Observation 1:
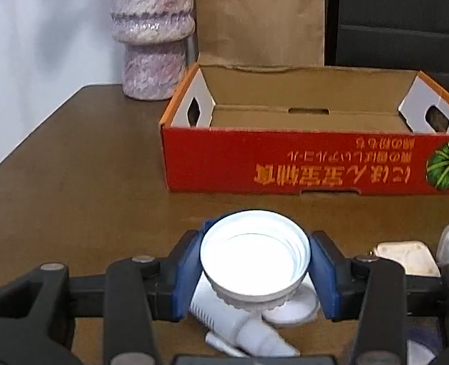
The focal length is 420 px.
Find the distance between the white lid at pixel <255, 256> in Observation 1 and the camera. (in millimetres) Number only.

148

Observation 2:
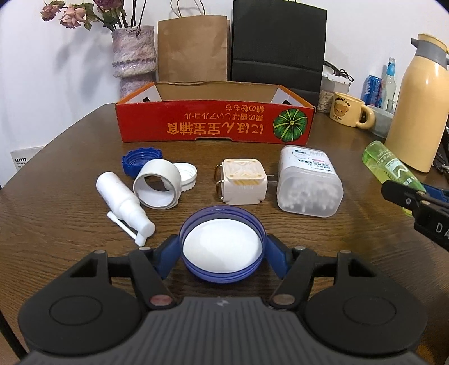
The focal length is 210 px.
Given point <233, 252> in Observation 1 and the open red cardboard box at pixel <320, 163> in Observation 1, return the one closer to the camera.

point <233, 252> in Observation 1

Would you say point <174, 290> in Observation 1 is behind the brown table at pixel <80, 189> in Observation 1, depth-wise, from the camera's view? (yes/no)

No

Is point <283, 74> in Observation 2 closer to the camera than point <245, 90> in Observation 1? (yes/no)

Yes

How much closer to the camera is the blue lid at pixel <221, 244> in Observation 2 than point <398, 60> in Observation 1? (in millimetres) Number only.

424

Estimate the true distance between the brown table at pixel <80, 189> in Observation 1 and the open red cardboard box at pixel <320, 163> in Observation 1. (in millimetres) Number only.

246

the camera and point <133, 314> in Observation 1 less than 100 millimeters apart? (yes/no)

Yes

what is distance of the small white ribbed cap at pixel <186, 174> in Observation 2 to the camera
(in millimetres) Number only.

228

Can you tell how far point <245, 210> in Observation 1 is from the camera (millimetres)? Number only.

394

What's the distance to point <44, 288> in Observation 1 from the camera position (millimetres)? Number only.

88

